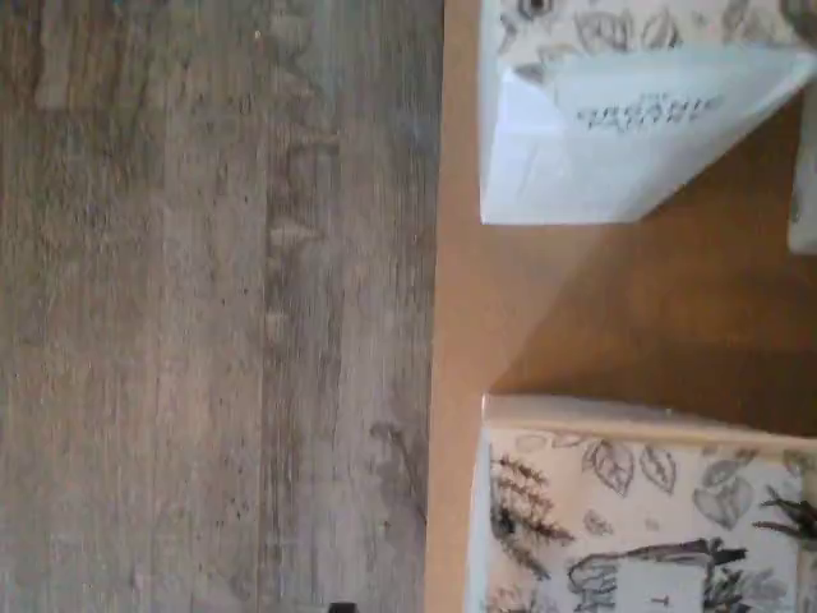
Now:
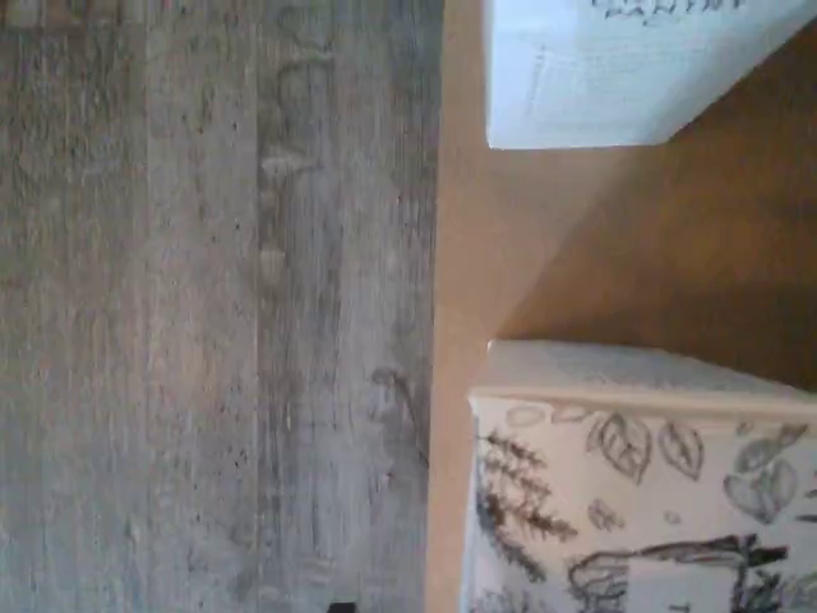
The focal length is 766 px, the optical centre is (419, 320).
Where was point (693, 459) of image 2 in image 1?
[668, 476]
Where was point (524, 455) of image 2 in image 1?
[530, 474]
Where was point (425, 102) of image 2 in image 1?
[421, 180]
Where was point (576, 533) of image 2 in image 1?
[573, 539]
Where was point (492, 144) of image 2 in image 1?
[484, 220]
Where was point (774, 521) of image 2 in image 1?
[734, 527]
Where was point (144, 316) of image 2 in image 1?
[155, 373]
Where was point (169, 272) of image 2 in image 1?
[180, 332]
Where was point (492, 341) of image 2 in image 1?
[485, 395]
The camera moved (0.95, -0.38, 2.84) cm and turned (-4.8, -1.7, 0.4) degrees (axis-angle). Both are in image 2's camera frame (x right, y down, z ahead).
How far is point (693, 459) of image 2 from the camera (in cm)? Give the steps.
Match in image 1: (668, 476)
Lens distortion: small
Corrected for the turn = (668, 476) rotated by (4.8, 1.7, -0.4) degrees = (691, 410)
Shift in y = 410 − 459 = -49 px
Pixels from centre = 410 − 320 = 90 px
Depth = (focal length × move down − pixels from centre × move ahead) / shift = (766 × (-0.38) − 90 × 2.84) / (-49) = (-291.08 − 255.6) / (-49) = -546.68 / (-49) = 11.2 cm
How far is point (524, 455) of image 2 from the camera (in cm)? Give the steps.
Match in image 1: (530, 474)
Lens distortion: small
Corrected for the turn = (530, 474) rotated by (4.8, 1.7, -0.4) degrees = (553, 408)
Shift in y = 408 − 455 = -47 px
Pixels from centre = 408 − 320 = 88 px
Depth = (focal length × move down − pixels from centre × move ahead) / shift = (766 × (-0.38) − 88 × 2.84) / (-47) = (-291.08 − 249.92) / (-47) = -541 / (-47) = 11.5 cm
